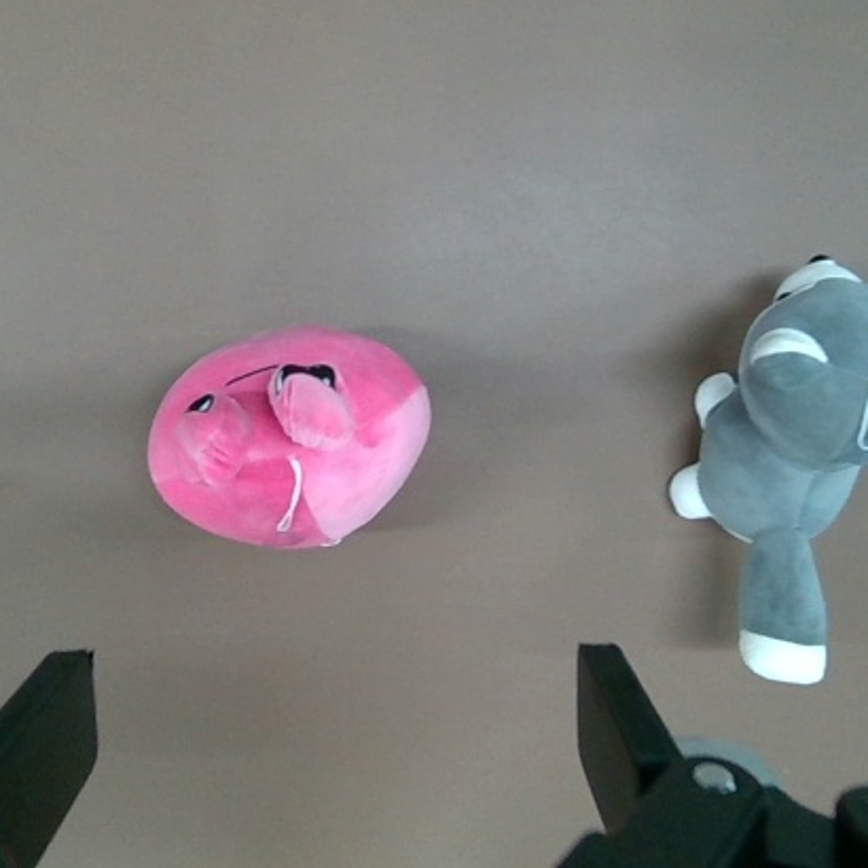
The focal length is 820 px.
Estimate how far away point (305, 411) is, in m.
0.436
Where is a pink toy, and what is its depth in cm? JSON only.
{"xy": [288, 435], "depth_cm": 46.2}
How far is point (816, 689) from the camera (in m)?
0.638
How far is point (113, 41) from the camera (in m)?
0.609
